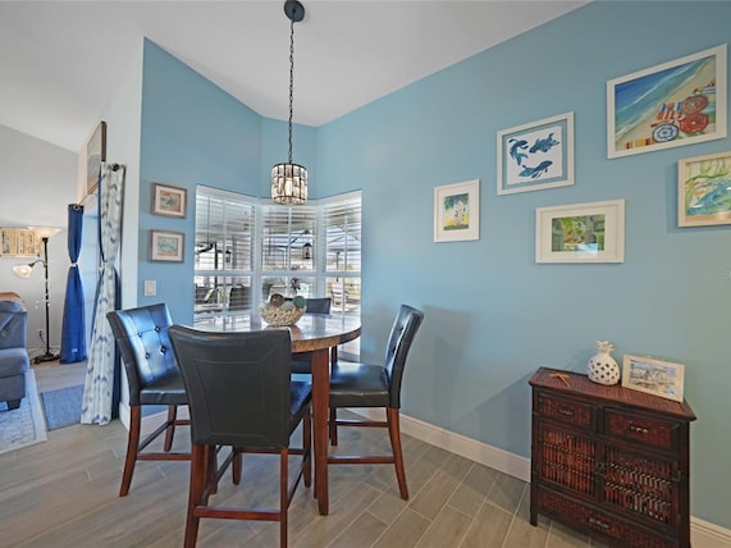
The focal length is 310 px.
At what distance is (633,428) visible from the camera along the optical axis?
1.39 meters

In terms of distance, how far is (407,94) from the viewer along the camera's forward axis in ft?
8.66

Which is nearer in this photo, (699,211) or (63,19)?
(699,211)

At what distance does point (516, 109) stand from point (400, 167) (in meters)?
0.95

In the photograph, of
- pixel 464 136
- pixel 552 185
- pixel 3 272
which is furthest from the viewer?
pixel 3 272

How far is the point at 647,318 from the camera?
5.39 feet

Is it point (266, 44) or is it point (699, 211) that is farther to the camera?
point (266, 44)

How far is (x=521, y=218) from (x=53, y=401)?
445 centimetres

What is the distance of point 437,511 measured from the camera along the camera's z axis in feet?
5.51

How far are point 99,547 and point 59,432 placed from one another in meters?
1.55

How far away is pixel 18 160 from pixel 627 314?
23.5ft

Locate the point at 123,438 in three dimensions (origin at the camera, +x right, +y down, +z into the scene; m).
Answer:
(-1.84, 1.25, 2.30)

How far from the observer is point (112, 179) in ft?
8.39

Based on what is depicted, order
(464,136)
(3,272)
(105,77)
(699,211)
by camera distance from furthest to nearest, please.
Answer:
1. (3,272)
2. (105,77)
3. (464,136)
4. (699,211)

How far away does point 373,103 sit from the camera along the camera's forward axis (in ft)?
9.54

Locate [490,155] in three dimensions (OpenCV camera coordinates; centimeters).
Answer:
(87, -83, 217)

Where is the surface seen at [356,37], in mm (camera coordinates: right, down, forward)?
(-67, -1681, 2187)

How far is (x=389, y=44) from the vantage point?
7.30 ft

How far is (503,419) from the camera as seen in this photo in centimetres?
206

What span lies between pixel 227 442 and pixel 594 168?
7.85ft

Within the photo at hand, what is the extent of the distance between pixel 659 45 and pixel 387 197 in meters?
1.83

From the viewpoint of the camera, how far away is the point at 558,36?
1.91 metres
